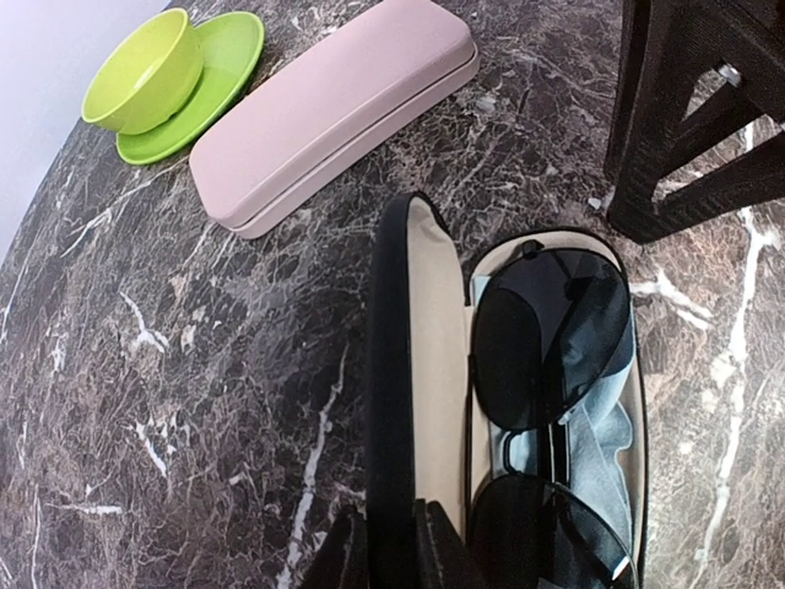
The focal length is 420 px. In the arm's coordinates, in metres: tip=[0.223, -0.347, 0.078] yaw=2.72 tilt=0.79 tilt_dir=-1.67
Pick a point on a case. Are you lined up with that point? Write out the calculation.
Case: pixel (366, 80)
Spot straight below the gripper: (392, 518)
Error right in the image ≈ -0.019 m
Error up in the image ≈ 0.179 m
Image right, in the arm's axes = (cos(yaw), sin(yaw)) = (cos(2.72), sin(2.72)) = (-0.912, 0.409)
Image up, in the arm's axes = (-sin(yaw), cos(yaw)) = (-0.409, -0.912)
Move = error right × image right + error up × image up = -0.019 × (-0.912, 0.409) + 0.179 × (-0.409, -0.912) = (-0.056, -0.171) m
Target = tip + move = (0.223, -0.347) + (-0.056, -0.171) = (0.167, -0.518) m
Distance to move = √((-0.056)² + (-0.171)²) = 0.180 m
Lined up (within 0.02 m)? 0.180 ≥ 0.02, so no
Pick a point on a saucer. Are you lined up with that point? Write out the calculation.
Saucer: pixel (229, 37)
Spot straight below the gripper: (392, 518)
Error right in the image ≈ -0.142 m
Error up in the image ≈ 0.308 m
Image right, in the arm's axes = (cos(yaw), sin(yaw)) = (cos(2.72), sin(2.72)) = (-0.912, 0.409)
Image up, in the arm's axes = (-sin(yaw), cos(yaw)) = (-0.409, -0.912)
Move = error right × image right + error up × image up = -0.142 × (-0.912, 0.409) + 0.308 × (-0.409, -0.912) = (0.004, -0.339) m
Target = tip + move = (0.223, -0.347) + (0.004, -0.339) = (0.227, -0.686) m
Distance to move = √(0.004² + (-0.339)²) = 0.339 m
Lined up (within 0.02 m)? 0.339 ≥ 0.02, so no
